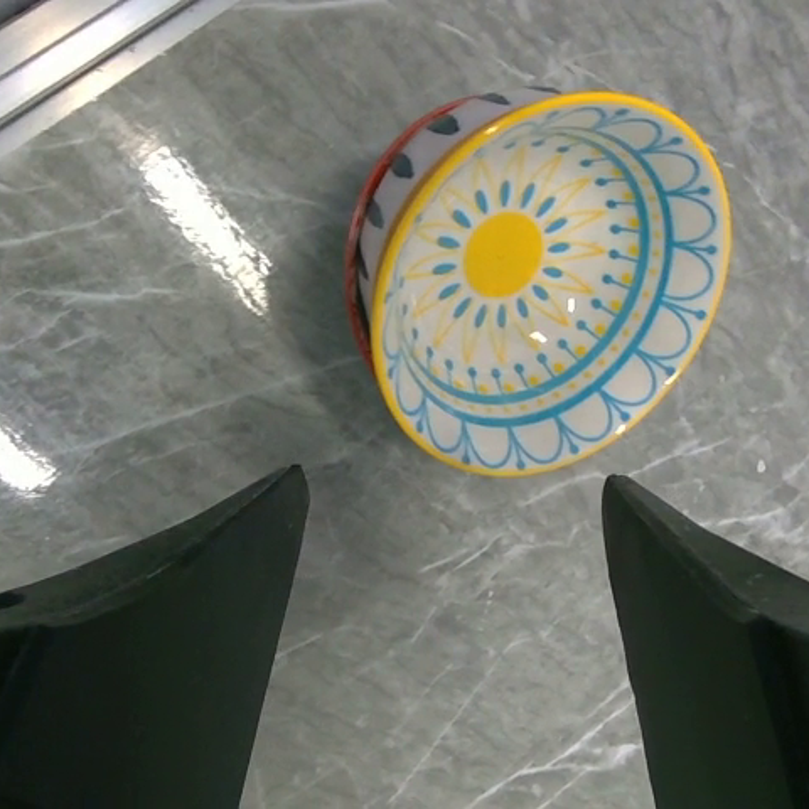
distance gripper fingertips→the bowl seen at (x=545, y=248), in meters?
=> The fingertips are 0.119 m from the bowl seen at (x=545, y=248).
